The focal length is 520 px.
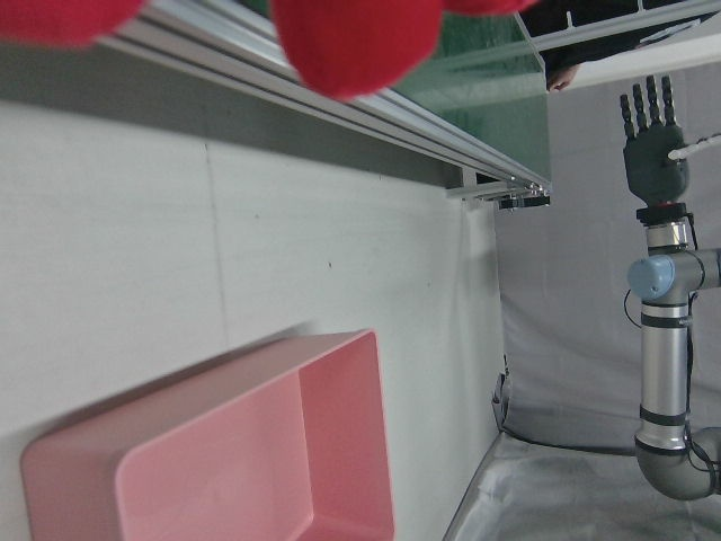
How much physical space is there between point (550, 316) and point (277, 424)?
1148 millimetres

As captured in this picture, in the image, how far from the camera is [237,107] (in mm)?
528

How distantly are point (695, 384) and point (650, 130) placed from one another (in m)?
0.702

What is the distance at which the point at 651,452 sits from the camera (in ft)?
3.192

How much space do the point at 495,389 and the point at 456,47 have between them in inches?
43.60

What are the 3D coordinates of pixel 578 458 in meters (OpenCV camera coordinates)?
(0.564, 0.490, 1.354)

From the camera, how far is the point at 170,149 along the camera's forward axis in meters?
0.446

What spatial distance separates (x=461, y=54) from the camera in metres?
0.558

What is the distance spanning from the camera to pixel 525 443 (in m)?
1.438

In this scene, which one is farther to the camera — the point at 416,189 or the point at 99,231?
the point at 416,189

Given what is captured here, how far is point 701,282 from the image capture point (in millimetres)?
943

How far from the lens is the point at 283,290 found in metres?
0.580

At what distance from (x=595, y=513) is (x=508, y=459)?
0.240 metres

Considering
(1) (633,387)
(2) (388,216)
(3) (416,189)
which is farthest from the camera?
(1) (633,387)

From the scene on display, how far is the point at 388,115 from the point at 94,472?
28.9 centimetres

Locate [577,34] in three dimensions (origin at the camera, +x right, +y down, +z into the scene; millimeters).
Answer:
(585, -642, 1411)

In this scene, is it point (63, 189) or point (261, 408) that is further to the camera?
point (261, 408)

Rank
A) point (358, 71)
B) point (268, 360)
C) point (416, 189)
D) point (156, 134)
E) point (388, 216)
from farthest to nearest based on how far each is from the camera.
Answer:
1. point (416, 189)
2. point (388, 216)
3. point (268, 360)
4. point (156, 134)
5. point (358, 71)

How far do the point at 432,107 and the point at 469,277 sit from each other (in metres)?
0.856

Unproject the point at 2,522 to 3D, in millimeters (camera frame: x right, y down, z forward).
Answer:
(-218, 153, 312)

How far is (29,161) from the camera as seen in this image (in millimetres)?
339

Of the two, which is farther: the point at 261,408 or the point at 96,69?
the point at 261,408

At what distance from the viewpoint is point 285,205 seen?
1.948 feet
